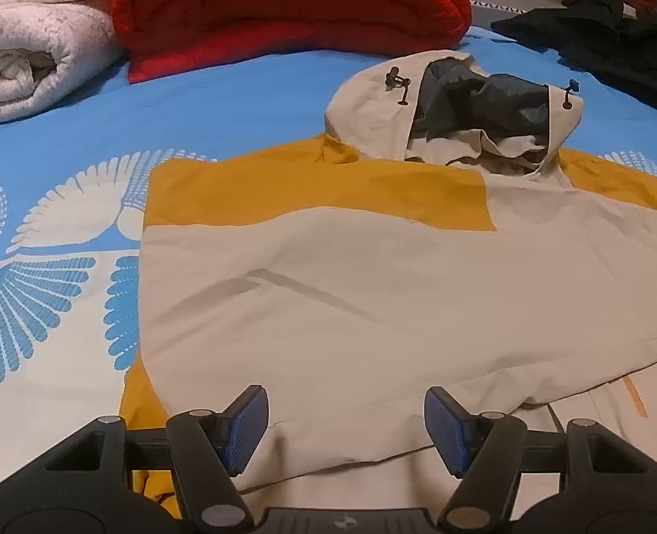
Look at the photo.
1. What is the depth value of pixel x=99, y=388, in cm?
25.6 cm
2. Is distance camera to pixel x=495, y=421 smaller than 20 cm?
yep
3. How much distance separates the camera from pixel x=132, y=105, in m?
0.543 m
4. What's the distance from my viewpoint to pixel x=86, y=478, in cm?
6.1 cm
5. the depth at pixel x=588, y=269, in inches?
12.2 in
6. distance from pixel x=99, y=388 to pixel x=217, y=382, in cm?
10.4 cm
